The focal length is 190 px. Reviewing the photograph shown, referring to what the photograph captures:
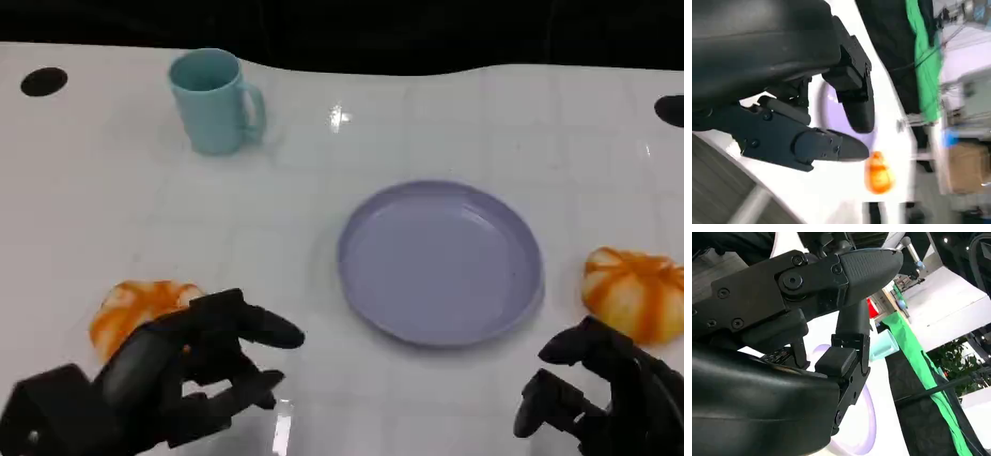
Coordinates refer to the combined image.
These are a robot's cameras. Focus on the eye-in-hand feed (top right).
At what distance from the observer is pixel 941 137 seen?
49.43 inches

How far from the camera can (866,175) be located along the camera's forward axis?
447 millimetres

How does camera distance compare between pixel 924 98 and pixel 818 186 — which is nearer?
pixel 818 186

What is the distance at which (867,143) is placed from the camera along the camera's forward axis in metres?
0.438

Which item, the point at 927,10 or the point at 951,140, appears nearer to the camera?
the point at 927,10

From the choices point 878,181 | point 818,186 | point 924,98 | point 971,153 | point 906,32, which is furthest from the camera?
point 971,153

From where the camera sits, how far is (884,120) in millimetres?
611

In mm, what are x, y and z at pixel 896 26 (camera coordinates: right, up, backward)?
(214, 354, -748)

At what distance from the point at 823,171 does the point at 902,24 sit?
2.227ft

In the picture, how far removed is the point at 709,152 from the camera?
82.5 cm

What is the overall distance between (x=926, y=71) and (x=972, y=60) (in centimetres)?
146.5

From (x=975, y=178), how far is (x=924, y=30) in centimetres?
94.4

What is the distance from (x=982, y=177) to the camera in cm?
110.9

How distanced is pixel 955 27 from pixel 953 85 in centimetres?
74.1

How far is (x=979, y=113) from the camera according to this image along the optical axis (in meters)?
1.152

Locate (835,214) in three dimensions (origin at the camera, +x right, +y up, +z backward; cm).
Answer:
(-1.6, -18.5, -33.0)

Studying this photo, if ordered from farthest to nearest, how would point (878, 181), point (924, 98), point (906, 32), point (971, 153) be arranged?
point (971, 153) → point (924, 98) → point (906, 32) → point (878, 181)

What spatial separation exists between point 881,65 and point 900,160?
0.361 metres

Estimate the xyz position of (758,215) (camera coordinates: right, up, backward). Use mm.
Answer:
(-432, -519, -915)

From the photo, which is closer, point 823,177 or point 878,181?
point 823,177

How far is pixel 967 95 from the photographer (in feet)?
4.312

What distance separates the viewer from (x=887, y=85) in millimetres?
685

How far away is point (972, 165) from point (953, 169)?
0.119m
